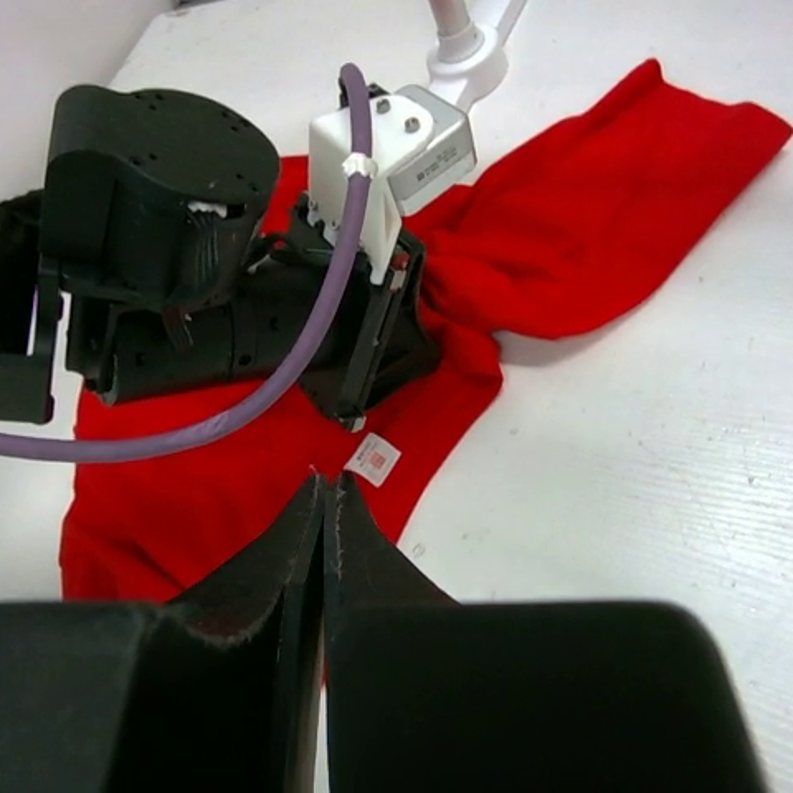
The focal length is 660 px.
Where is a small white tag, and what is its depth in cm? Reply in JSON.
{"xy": [374, 458], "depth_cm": 39.1}
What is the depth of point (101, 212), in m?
0.200
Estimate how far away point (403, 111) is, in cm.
24.9
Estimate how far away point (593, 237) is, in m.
0.382
